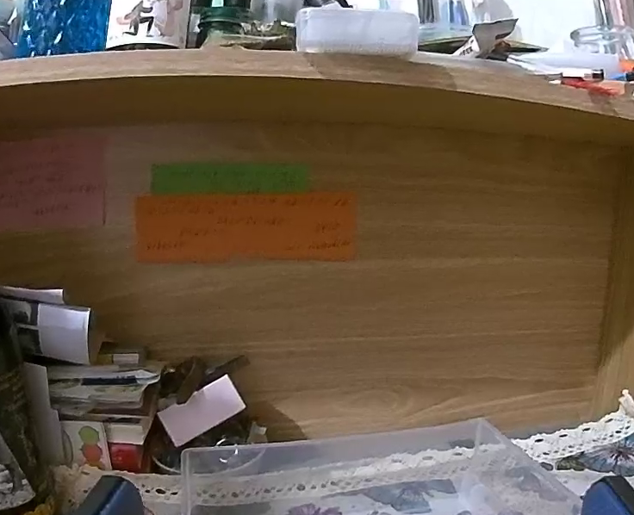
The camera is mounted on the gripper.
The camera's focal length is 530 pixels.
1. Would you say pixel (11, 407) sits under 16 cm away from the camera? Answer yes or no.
no
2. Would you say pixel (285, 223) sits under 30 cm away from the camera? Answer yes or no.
no
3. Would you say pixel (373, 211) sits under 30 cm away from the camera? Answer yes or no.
no
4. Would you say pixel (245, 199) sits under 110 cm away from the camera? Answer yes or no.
yes
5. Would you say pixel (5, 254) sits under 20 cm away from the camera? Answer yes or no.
no
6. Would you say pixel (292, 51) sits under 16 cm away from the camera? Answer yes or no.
no
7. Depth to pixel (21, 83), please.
24 cm
